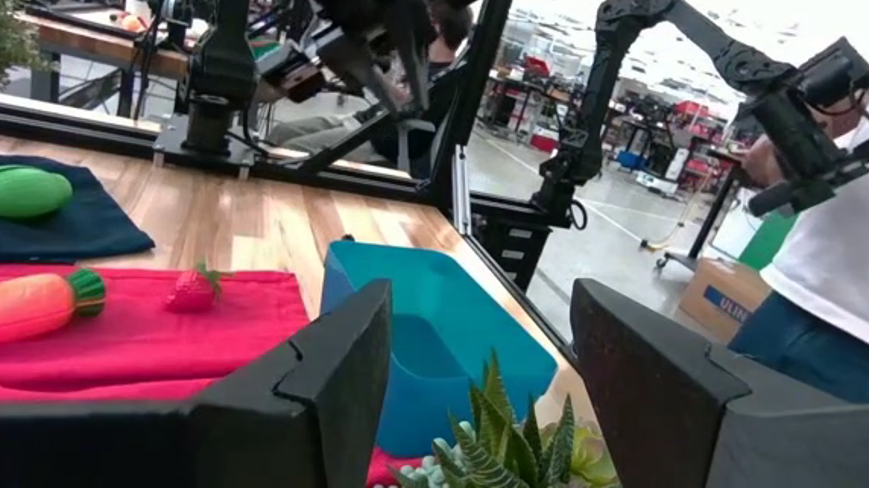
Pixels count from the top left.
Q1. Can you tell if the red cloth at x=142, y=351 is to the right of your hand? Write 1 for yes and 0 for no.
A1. 0

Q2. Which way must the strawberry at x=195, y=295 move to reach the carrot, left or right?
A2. Left

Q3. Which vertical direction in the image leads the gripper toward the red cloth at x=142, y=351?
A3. Down

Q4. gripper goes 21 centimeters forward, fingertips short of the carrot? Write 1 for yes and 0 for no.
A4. 0

